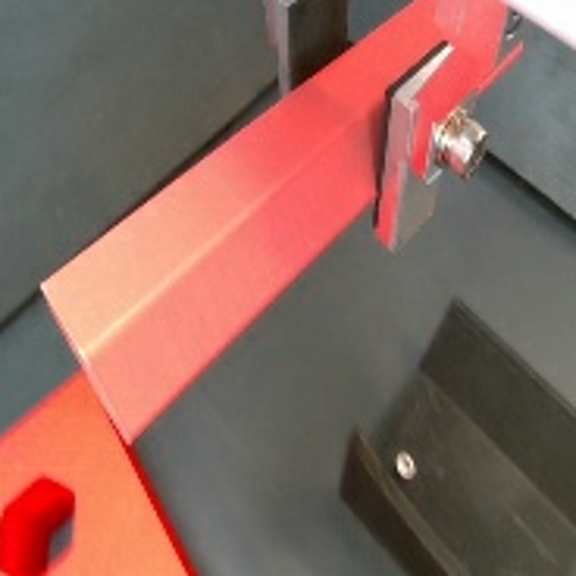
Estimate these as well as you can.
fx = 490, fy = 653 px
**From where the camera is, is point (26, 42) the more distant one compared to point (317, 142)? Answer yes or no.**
yes

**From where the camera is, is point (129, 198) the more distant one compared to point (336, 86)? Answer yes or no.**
yes

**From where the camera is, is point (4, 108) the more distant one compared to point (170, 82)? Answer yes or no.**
no

